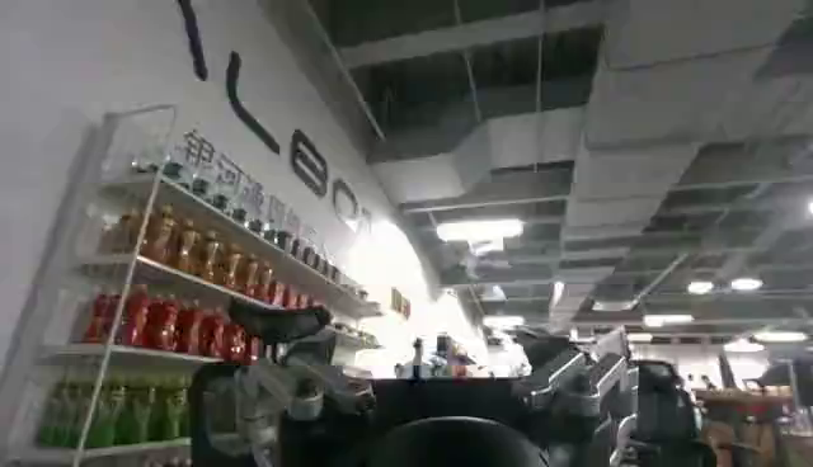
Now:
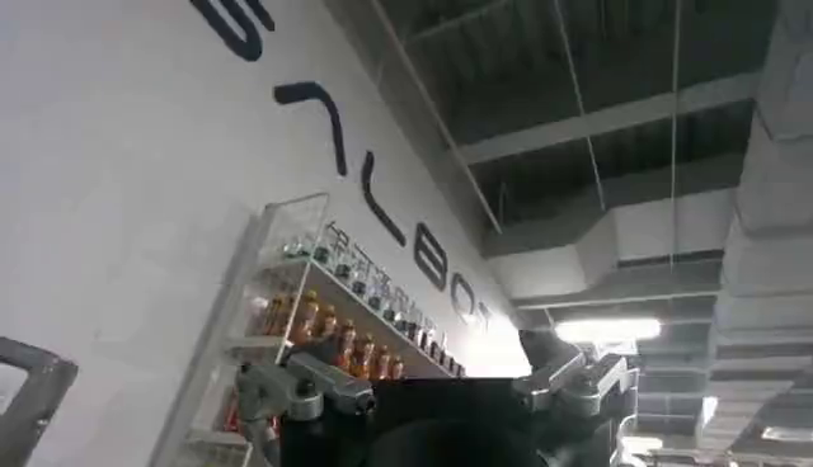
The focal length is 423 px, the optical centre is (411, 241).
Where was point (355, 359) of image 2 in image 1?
[220, 269]
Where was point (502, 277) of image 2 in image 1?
[386, 182]
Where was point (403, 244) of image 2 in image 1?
[277, 152]
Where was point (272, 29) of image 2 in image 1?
out of view
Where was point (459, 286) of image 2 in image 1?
[340, 192]
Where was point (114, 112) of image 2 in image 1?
out of view
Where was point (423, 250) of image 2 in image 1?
[301, 158]
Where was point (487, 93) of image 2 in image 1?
out of view
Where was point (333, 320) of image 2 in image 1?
[192, 233]
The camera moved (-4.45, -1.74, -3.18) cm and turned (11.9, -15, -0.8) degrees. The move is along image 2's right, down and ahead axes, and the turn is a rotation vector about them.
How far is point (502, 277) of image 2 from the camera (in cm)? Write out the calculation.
In image 1: (386, 182)
Lens distortion: small
Corrected for the turn = (386, 182) rotated by (-11.9, 15, 0.8) degrees = (498, 271)
Shift in y = 271 - 277 = -6 px, too small to triangulate
Depth ~ 295.4 cm
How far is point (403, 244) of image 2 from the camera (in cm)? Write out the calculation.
In image 1: (277, 152)
Lens distortion: small
Corrected for the turn = (277, 152) rotated by (-11.9, 15, 0.8) degrees = (394, 243)
Shift in x = 394 - 403 = -9 px, too small to triangulate
Depth ~ 186.8 cm
